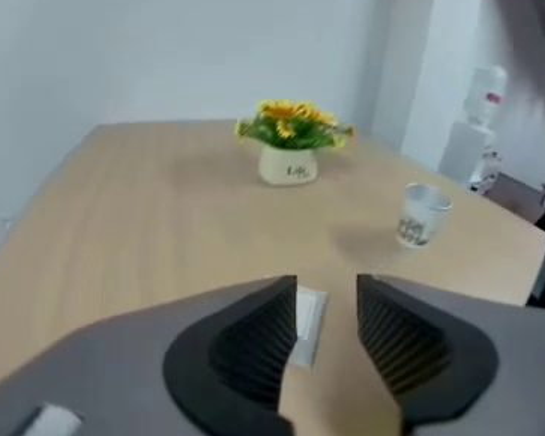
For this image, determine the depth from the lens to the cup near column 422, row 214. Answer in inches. 10.9 inches, roughly.
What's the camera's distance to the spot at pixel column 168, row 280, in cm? 25.7 centimetres or so.
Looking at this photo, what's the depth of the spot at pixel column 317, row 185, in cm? It's about 45.2 centimetres away.
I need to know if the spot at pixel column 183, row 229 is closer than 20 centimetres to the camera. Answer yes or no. no
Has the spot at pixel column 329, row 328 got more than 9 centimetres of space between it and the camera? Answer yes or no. yes
